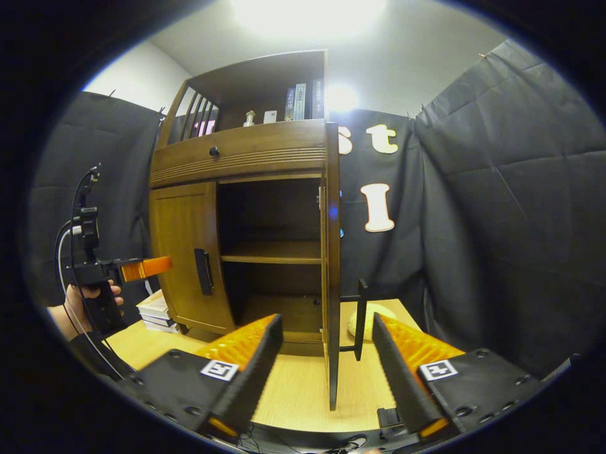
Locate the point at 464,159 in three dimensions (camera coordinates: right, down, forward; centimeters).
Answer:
(70.3, -35.7, 64.6)

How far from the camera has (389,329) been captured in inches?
4.23

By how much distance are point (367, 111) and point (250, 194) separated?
1.09 meters

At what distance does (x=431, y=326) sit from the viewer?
0.79 m

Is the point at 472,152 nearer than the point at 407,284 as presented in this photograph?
Yes

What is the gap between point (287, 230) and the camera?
86.2cm

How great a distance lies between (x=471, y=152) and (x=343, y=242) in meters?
0.86

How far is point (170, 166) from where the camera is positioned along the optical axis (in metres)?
0.49

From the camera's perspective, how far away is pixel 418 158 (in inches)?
42.21

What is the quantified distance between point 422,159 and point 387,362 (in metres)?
1.32

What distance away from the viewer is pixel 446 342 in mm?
662

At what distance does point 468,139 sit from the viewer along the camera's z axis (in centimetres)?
59.5

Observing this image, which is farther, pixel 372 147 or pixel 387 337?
pixel 372 147

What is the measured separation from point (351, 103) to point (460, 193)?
1.07 meters

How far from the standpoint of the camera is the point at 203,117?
30.18 inches

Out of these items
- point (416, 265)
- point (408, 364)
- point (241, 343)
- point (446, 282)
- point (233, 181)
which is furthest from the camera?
point (416, 265)

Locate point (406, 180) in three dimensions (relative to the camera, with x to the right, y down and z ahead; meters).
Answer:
(0.636, -0.339, 1.113)

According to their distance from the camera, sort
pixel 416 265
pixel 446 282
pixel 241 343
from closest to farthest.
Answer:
1. pixel 241 343
2. pixel 446 282
3. pixel 416 265

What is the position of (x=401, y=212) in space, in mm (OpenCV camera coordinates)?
(579, -104, 1102)

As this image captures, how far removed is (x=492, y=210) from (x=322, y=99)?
0.77m

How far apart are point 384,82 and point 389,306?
5.950 feet

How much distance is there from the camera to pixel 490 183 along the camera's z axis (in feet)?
1.67
